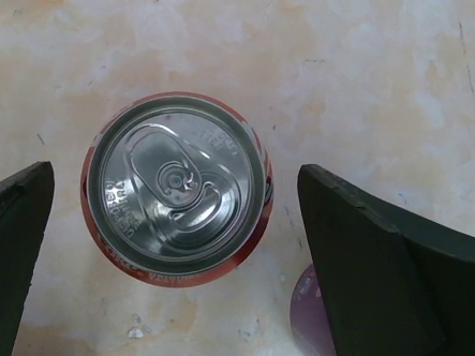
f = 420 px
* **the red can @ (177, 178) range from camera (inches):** 5.0
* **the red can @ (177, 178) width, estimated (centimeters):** 5.9
